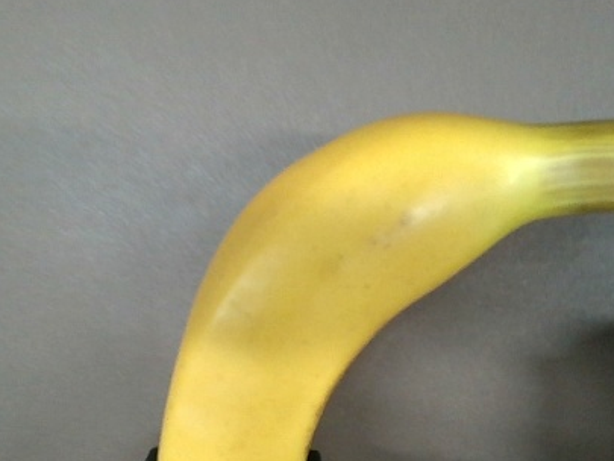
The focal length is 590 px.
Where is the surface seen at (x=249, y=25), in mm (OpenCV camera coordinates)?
(-17, -58, 173)

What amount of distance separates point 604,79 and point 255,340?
11.7 centimetres

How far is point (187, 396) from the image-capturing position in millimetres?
118

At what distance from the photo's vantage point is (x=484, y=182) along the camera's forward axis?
117mm

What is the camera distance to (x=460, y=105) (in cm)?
16.6

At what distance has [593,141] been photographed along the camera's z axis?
0.395ft

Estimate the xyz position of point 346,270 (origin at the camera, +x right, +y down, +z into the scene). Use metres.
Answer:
(0.007, 0.008, 0.115)

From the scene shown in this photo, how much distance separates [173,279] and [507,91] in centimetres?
10.8

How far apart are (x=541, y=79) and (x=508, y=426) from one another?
0.311 ft

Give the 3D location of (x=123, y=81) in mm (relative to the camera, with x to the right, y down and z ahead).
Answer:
(-55, -45, 177)

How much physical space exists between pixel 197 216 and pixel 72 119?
5.0 centimetres

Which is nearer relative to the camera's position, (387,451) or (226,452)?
(226,452)

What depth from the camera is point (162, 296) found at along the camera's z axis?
175 mm

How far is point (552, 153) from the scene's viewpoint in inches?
4.69

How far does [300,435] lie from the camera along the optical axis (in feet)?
0.390

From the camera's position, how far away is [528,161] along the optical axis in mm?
118

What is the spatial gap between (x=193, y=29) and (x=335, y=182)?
0.085 metres

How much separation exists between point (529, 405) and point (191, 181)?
11.5cm

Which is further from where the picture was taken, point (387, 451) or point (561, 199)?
point (387, 451)

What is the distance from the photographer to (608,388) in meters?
0.159

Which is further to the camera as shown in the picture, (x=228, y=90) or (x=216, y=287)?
(x=228, y=90)
